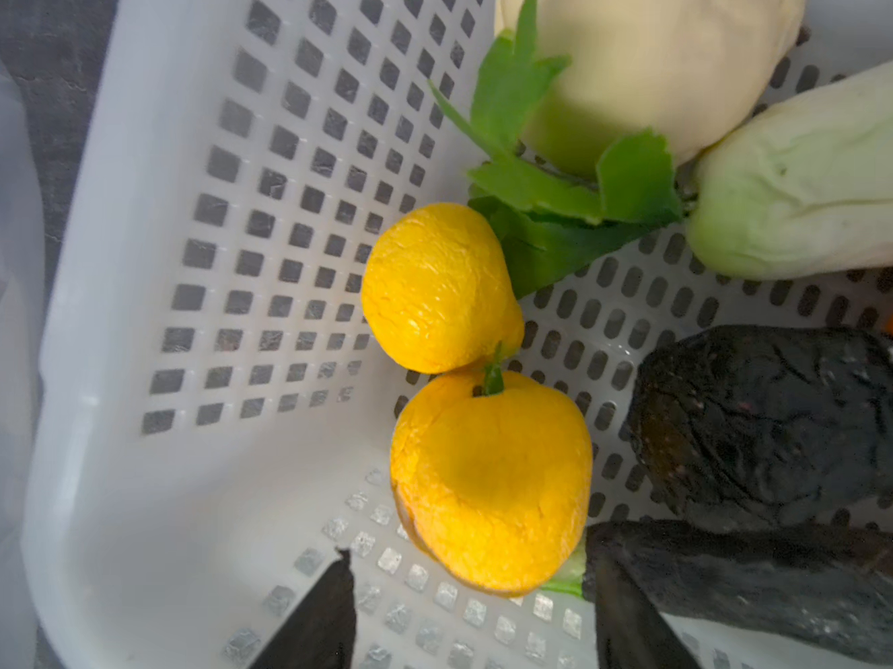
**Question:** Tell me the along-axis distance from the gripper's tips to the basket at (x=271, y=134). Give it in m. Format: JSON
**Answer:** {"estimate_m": 0.060}

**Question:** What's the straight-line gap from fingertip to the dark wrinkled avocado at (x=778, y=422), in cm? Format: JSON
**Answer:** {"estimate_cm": 8.2}

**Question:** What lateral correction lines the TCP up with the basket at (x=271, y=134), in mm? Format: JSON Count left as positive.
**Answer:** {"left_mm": 49}

